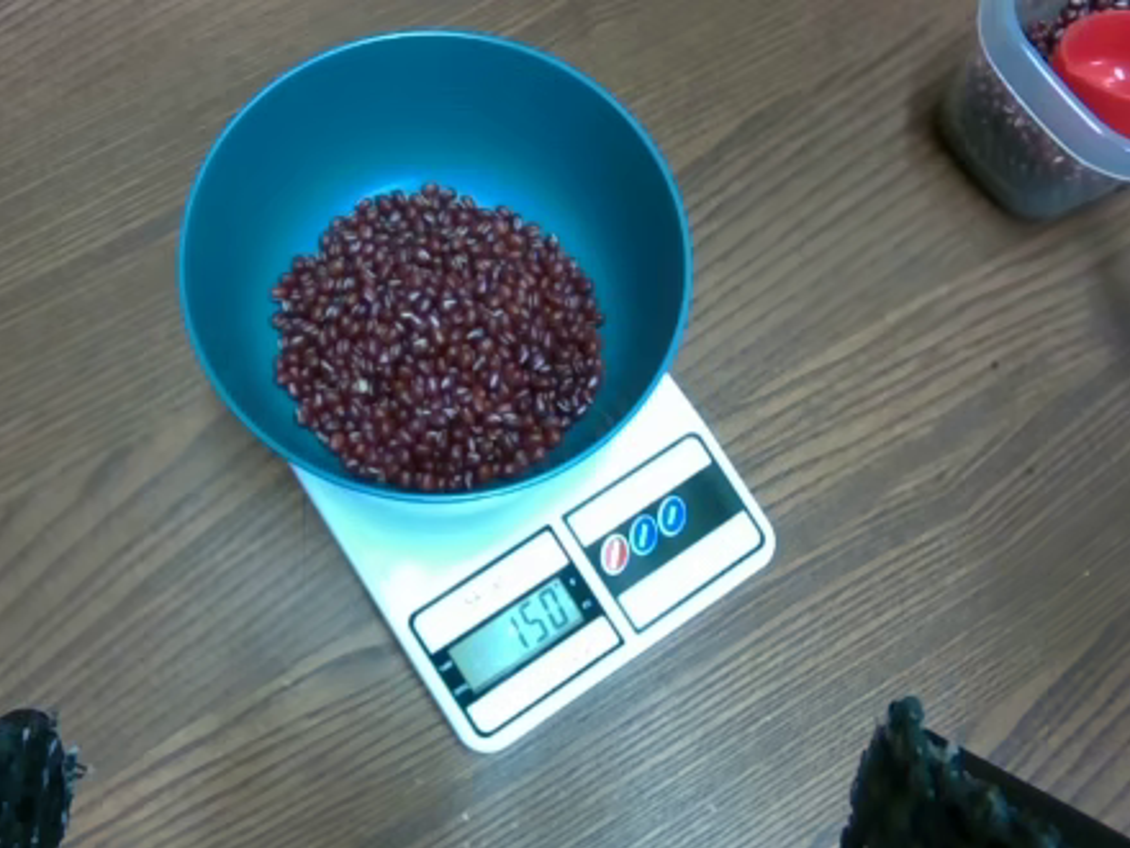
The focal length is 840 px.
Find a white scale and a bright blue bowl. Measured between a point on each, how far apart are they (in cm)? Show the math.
White scale: pixel (532, 582), depth ≈ 32.9 cm
Bright blue bowl: pixel (448, 106), depth ≈ 31.6 cm
Offset in the image plane ≈ 18.5 cm
Depth offset = 32.9 − 31.6 = 1.3 cm
Straight-line distance = √(offset in the image plane² + depth offset²) = √(18.5² + 1.3²) = 18.5 cm
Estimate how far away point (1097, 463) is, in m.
0.37
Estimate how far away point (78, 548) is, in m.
0.34
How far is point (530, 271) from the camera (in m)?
0.33
